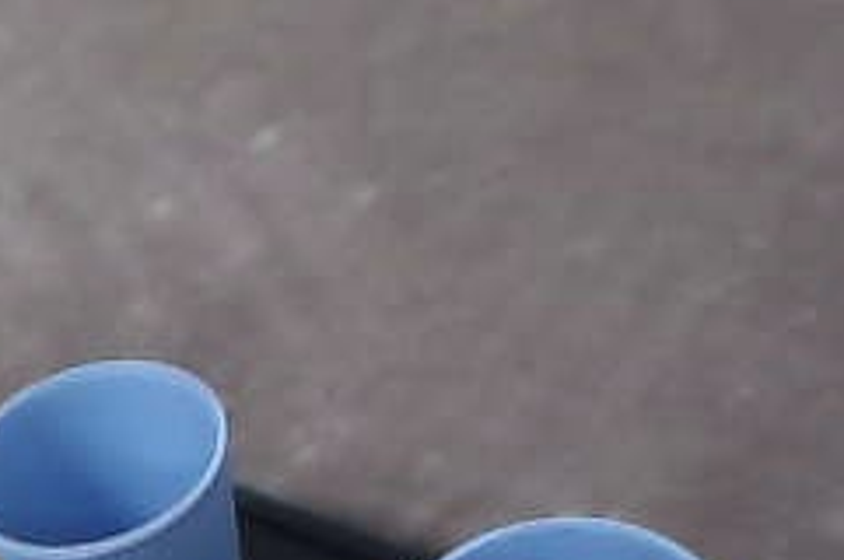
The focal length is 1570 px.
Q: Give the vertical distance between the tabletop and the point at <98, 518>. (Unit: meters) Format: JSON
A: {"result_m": 0.060}
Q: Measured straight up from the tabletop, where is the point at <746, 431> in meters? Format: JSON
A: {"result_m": 0.000}
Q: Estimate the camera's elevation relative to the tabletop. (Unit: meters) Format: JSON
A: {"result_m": 0.410}
